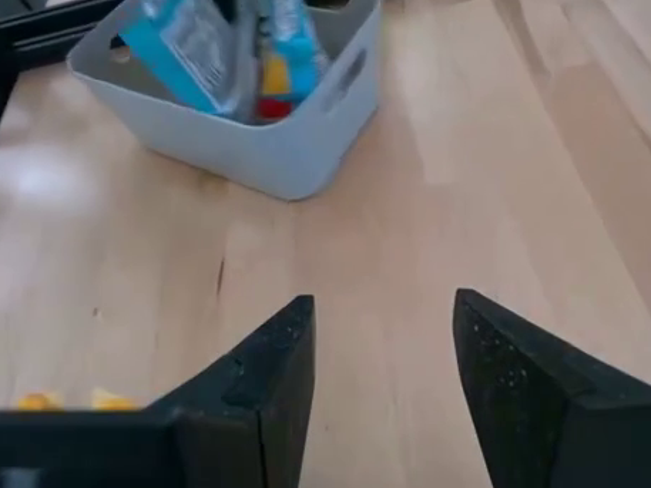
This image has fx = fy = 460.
Input: pixel (190,179) or pixel (345,451) nearer to camera
Output: Pixel (345,451)
Input: How far does the camera sit from pixel (593,49)?
Output: About 34.0 cm
Input: Out of pixel (383,391) and pixel (195,288), which is closer in?
Output: Pixel (383,391)
Input: what depth is pixel (261,418) at
Output: About 6.1 cm
